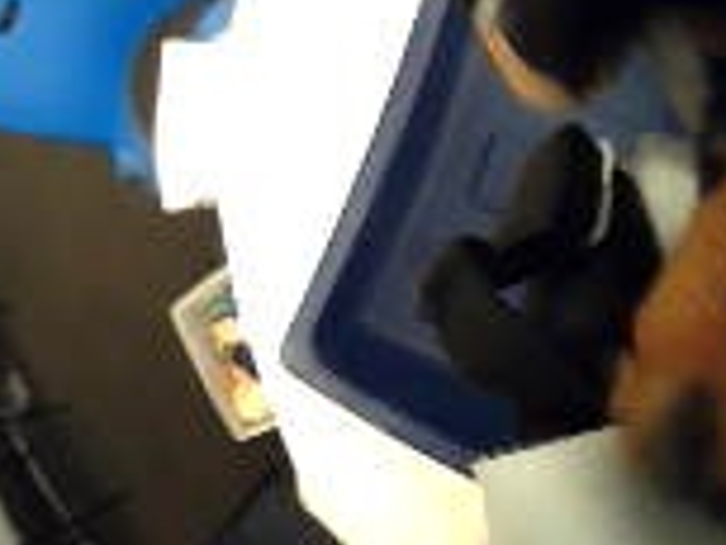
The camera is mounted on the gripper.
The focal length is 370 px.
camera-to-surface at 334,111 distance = 10.5 inches
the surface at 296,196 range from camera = 11.6 inches
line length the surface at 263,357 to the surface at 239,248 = 4.0 inches
